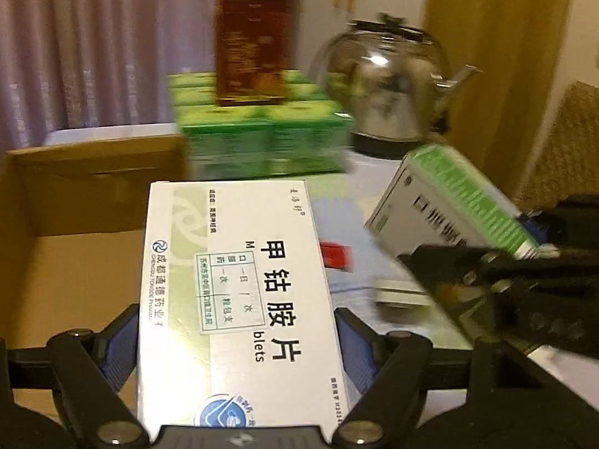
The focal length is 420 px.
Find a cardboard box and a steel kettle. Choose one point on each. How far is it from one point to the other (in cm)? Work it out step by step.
Cardboard box: pixel (237, 345), depth ≈ 12.9 cm
Steel kettle: pixel (385, 67), depth ≈ 65.5 cm
Offset across the image ≈ 39.0 cm
Depth offset = 65.5 − 12.9 = 52.6 cm
Straight-line distance = √(offset across the image² + depth offset²) = √(39.0² + 52.6²) = 65.5 cm
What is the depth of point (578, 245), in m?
0.148
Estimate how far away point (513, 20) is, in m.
0.760
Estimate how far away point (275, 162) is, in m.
0.619
